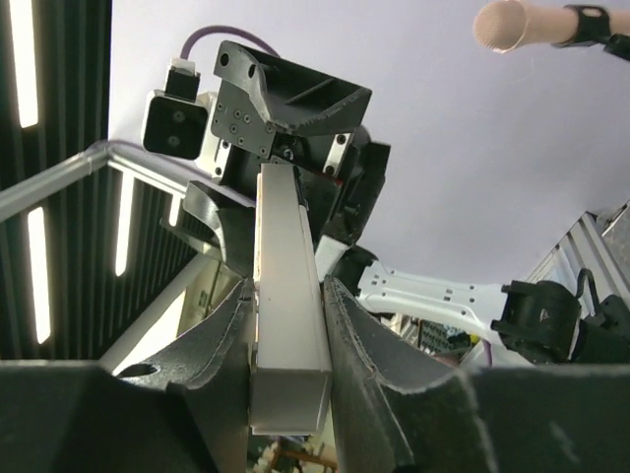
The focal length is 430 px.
* **point (611, 105) range from camera (feet):** 2.1
* **point (179, 304) range from camera (feet):** 15.8
* **point (55, 352) range from camera (feet):** 11.1
* **point (82, 239) range from camera (feet):** 10.4
* **point (286, 279) range from camera (feet):** 0.5
* **point (161, 295) range from camera (feet):** 15.4
* **3D distance between point (179, 304) and point (163, 439) (feet):** 16.6
